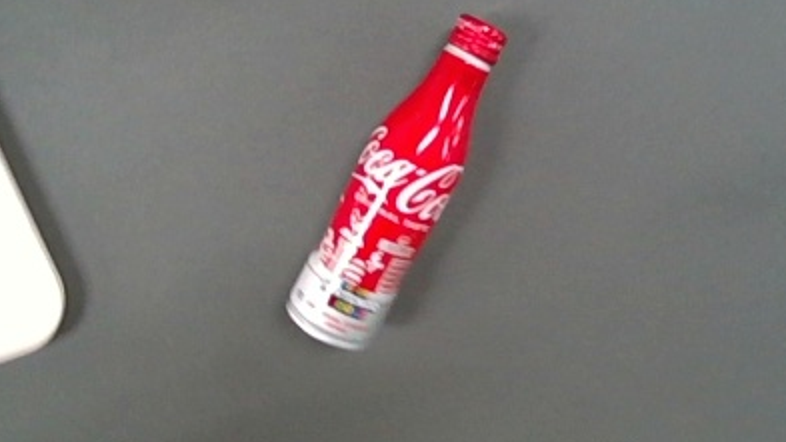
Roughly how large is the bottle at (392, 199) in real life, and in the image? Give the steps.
Actual size ~ 18.9 cm
Endpoints: (321, 341), (483, 22)
Size in the image = sqrt((483 - 321)**2 + (341 - 22)**2) = 358 px
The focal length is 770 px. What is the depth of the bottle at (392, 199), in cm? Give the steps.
Depth = focal length * actual size / size in the image = 770 * 18.9 / 358 = 40.7 cm
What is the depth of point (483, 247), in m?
0.449
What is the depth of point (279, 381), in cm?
46.5
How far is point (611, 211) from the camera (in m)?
0.443
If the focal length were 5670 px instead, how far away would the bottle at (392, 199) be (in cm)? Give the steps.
Depth = focal length * actual size / size in the image = 5670 * 18.9 / 358 = 299.3 cm
